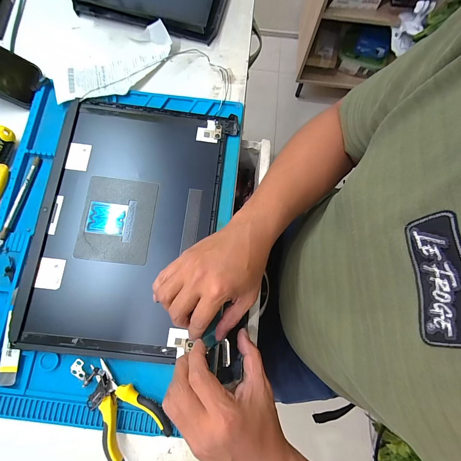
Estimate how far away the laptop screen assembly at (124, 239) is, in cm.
34.6
